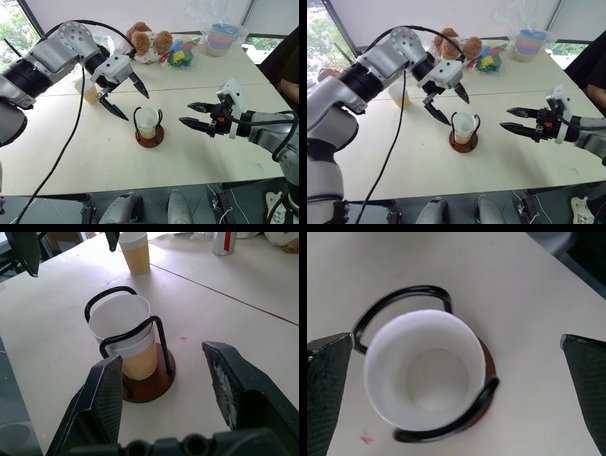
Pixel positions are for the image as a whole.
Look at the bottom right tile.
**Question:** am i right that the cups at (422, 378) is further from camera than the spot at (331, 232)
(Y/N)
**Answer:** N

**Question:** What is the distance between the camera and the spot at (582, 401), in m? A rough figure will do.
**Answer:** The depth is 0.10 m.

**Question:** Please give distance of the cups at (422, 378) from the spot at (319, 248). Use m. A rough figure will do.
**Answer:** Close to 0.19 m.

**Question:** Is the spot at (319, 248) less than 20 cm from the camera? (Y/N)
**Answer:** N

